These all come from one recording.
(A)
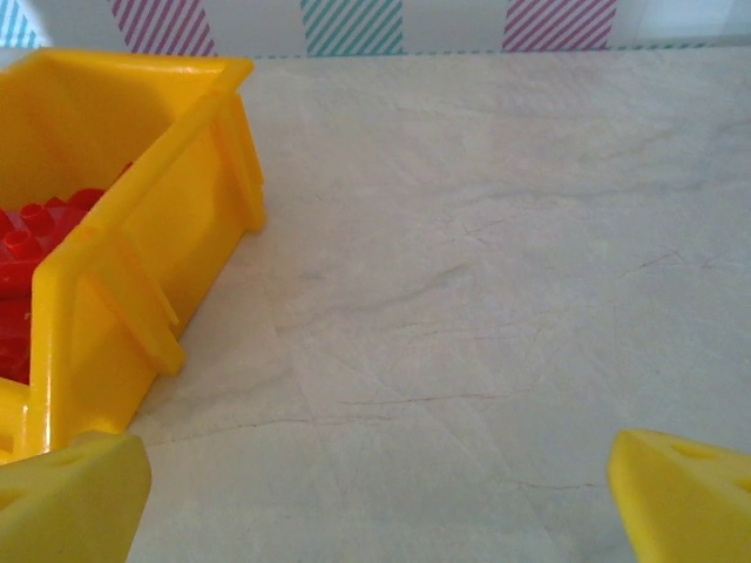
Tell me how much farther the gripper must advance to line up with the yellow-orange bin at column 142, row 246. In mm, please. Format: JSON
{"answer_mm": 84}

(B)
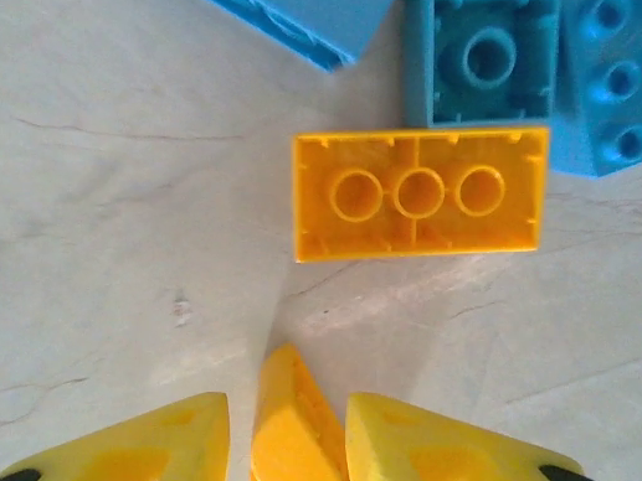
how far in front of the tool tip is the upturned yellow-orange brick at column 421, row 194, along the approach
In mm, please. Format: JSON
{"answer_mm": 49}

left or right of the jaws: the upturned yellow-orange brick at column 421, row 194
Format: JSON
{"answer": "right"}

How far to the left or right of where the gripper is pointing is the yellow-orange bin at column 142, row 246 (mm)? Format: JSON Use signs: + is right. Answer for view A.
{"right_mm": -83}

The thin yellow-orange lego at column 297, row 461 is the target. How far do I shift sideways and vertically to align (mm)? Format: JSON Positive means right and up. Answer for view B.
{"right_mm": 3, "up_mm": -33}

